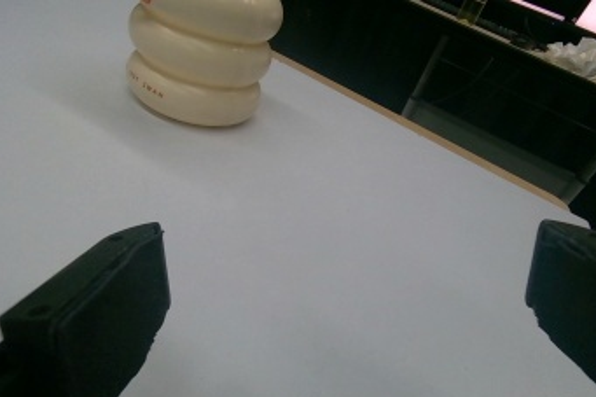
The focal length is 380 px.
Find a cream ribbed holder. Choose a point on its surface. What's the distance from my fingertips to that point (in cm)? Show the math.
Where the fingertips would meet: pixel (343, 231), depth ≈ 11.2 cm
Cream ribbed holder: pixel (200, 60), depth ≈ 25.2 cm
Forward = object depth − fingertip depth = 25.2 − 11.2 = 14.0 cm
Right of the fingertips ≈ -8.4 cm
Down from the fingertips ≈ -10.6 cm
Straight-line distance = √(forward² + right² + down²) = √(14.0² + (-8.4)² + (-10.6)²) = 19.5 cm
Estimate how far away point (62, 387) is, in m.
0.056
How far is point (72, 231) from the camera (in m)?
0.175
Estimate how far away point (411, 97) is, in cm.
169.9
